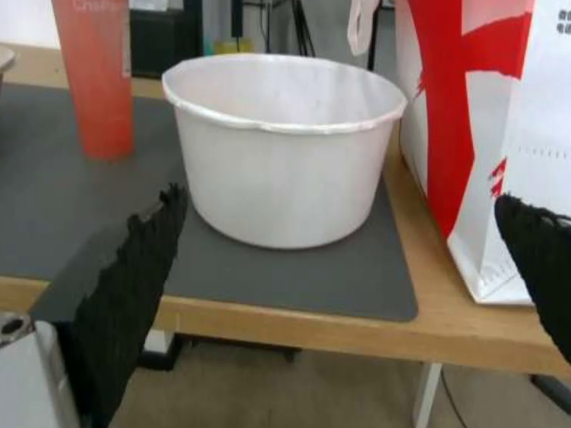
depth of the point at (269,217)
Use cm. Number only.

31.0

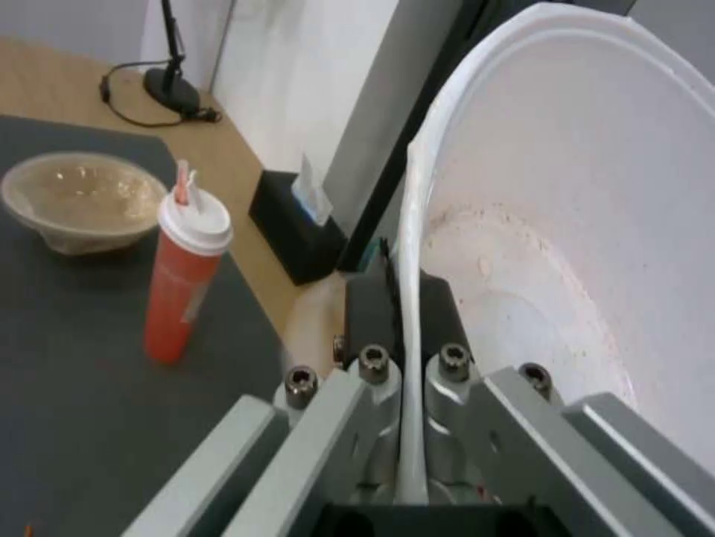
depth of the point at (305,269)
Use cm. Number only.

79.7

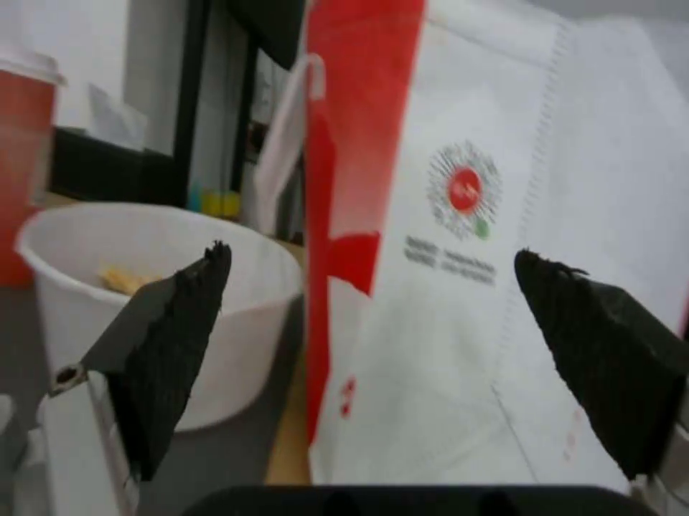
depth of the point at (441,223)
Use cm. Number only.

19.4

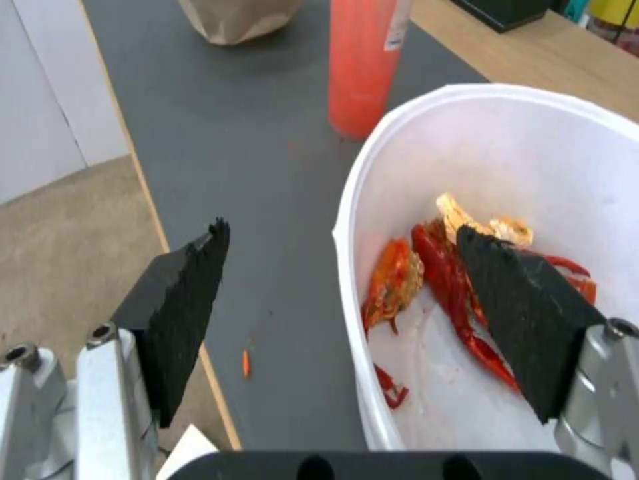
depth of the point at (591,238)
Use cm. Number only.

21.8

